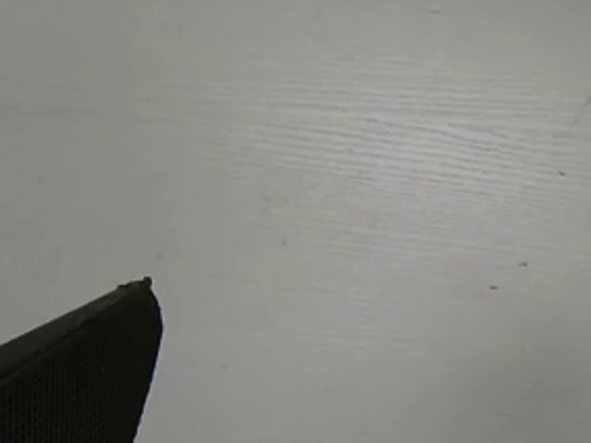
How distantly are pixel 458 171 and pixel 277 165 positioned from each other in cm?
11.0

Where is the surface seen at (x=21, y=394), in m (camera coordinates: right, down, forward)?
(-0.033, 0.021, 0.107)

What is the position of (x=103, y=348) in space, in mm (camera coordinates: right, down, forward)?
(-29, 19, 132)

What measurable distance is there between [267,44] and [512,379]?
0.254 metres

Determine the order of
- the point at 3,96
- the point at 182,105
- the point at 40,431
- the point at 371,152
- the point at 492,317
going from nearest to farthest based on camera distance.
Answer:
the point at 40,431 → the point at 492,317 → the point at 371,152 → the point at 182,105 → the point at 3,96

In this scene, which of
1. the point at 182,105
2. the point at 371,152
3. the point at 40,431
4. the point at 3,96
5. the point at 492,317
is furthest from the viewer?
the point at 3,96

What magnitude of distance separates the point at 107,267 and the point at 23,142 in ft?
0.333

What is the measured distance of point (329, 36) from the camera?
50.8cm

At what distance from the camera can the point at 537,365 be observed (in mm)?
446

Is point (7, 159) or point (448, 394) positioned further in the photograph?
point (7, 159)

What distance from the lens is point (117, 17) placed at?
1.802 ft

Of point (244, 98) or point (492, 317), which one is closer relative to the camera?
point (492, 317)

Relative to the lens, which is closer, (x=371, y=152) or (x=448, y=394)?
(x=448, y=394)

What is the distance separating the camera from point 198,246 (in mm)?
511

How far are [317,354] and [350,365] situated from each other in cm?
2.1

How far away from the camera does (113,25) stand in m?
0.549

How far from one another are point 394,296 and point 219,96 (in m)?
0.167

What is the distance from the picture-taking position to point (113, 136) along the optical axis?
0.537m

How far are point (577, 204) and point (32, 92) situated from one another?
0.353 metres

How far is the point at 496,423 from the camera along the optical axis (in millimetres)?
447

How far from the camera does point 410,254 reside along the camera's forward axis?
1.558 feet

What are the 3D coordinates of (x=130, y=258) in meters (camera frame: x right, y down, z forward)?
(-0.099, 0.023, 0.522)

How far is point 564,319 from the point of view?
44.5 cm
